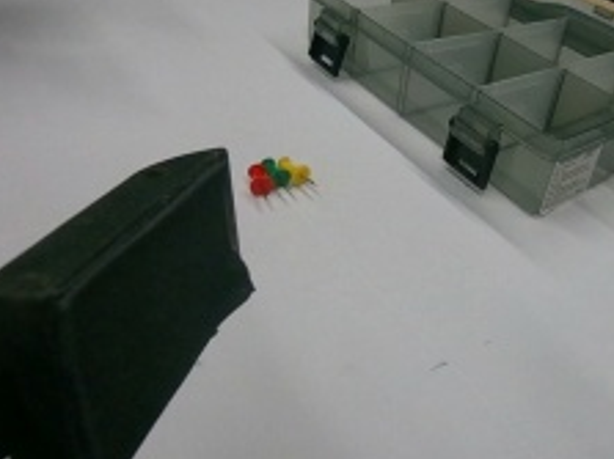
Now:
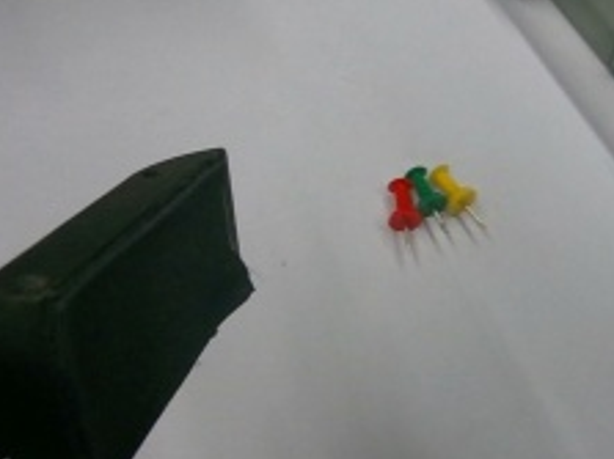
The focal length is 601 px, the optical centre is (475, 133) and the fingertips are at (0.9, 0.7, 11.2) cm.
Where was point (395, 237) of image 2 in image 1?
[256, 200]
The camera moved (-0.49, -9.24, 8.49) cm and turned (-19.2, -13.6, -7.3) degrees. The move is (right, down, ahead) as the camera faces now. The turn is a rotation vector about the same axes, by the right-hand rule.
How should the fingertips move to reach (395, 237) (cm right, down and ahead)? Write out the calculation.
Same point in image 1: (256, 200)
Lens distortion: small
Without the rotation = (256, 200) rotated by (19.2, 13.6, 7.3) degrees = (411, -21)
Parallax in y = -21 - 237 = -258 px
Pixels from centre = -21 - 133 = -154 px
Depth = (focal length * move down - pixels from centre * move ahead) / parallax = (601 * (-9.24) - (-154) * 8.49) / (-258) = (-5553.24 - (-1307.46)) / (-258) = -4245.78 / (-258) = 16.5 cm
Right of the camera = (x - centre x) * depth / focal length = (395 - 475) * 16.5 / 601 = -2.2 cm
Down from the camera = (y - centre y) * depth / focal length = (237 - 133) * 16.5 / 601 = 2.9 cm
Offset = (right, down, depth) - fingertips = (-2.2, 2.9, 16.5) - (0.9, 0.7, 11.2) = (-3.1, 2.2, 5.3) cm
Between the fingers? no
